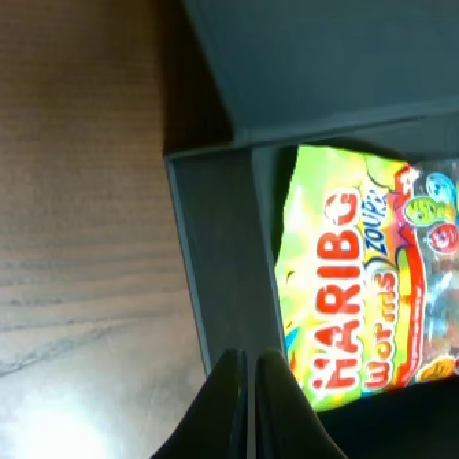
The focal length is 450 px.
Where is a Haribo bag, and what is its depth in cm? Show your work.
Location: (407, 261)
Endpoints: (401, 386), (412, 165)
Span in pixels = sqrt((412 - 401)^2 + (386 - 165)^2) = 221 px
Physical span: about 12.5 cm
Depth = focal length * physical span / span in pixels = 450 * 12.5 / 221 = 25.5 cm
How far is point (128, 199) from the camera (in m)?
0.20
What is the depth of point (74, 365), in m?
0.19
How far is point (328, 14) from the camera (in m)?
0.16
